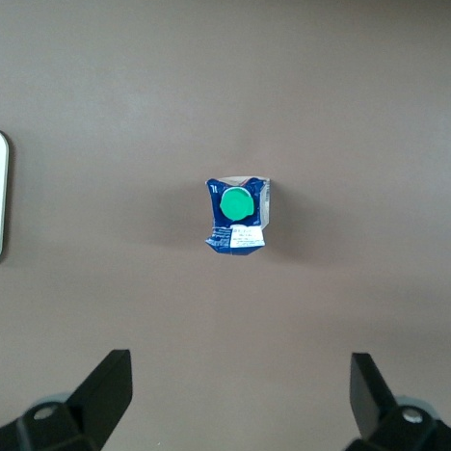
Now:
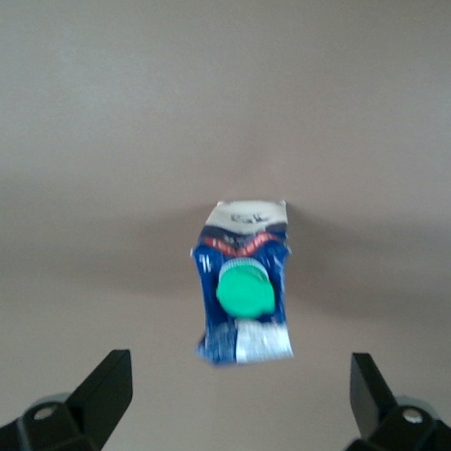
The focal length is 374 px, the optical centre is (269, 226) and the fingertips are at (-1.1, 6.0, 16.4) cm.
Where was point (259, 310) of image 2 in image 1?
[243, 216]
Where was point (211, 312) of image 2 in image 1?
[216, 216]
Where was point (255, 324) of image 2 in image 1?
[243, 226]
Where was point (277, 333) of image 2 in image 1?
[255, 231]
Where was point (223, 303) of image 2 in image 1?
[223, 211]
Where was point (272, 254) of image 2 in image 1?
[253, 184]
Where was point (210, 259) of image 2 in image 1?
[217, 187]
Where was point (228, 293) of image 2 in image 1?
[227, 204]
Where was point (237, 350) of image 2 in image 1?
[231, 242]
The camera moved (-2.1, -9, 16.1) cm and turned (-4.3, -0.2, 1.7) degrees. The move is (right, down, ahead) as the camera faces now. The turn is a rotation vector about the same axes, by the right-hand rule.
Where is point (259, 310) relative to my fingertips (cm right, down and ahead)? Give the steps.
Same point in image 1: (243, 216)
Lens distortion: small
Corrected for the turn = (243, 216) rotated by (4.3, 0.2, -1.7) degrees = (243, 189)
Shift in y = 189 - 310 = -121 px
Pixels from centre = 189 - 226 = -37 px
Depth = (focal length * move down - pixels from centre * move ahead) / shift = (374 * (-9) - (-37) * 16.1) / (-121) = (-3366 - (-595.7)) / (-121) = -2770.3 / (-121) = 22.9 cm
Right of the camera = (x - centre x) * depth / focal length = (259 - 269) * 22.9 / 374 = -0.6 cm
Down from the camera = (y - centre y) * depth / focal length = (310 - 226) * 22.9 / 374 = 5.1 cm
Offset = (right, down, depth) - fingertips = (-0.6, 5.1, 22.9) - (-1.1, 6.0, 16.4) = (0.5, -0.9, 6.5) cm
Between the fingers? no
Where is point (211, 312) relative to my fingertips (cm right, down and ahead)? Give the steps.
Same point in image 1: (216, 216)
Lens distortion: small
Corrected for the turn = (216, 216) rotated by (4.3, 0.2, -1.7) degrees = (216, 189)
Shift in y = 189 - 312 = -123 px
Pixels from centre = 189 - 226 = -37 px
Depth = (focal length * move down - pixels from centre * move ahead) / shift = (374 * (-9) - (-37) * 16.1) / (-123) = (-3366 - (-595.7)) / (-123) = -2770.3 / (-123) = 22.5 cm
Right of the camera = (x - centre x) * depth / focal length = (211 - 269) * 22.5 / 374 = -3.5 cm
Down from the camera = (y - centre y) * depth / focal length = (312 - 226) * 22.5 / 374 = 5.2 cm
Offset = (right, down, depth) - fingertips = (-3.5, 5.2, 22.5) - (-1.1, 6.0, 16.4) = (-2.4, -0.8, 6.1) cm
Between the fingers? no
